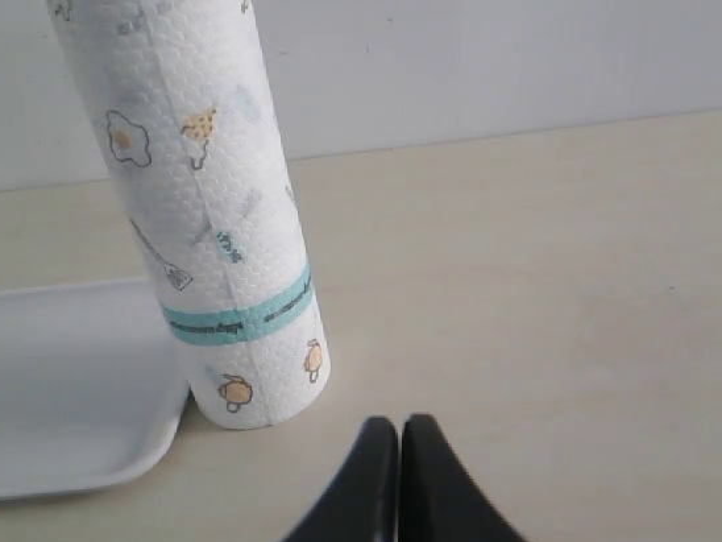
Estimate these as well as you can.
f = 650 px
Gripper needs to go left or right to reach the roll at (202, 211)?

Left.

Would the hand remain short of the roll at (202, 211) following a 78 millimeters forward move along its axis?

Yes.

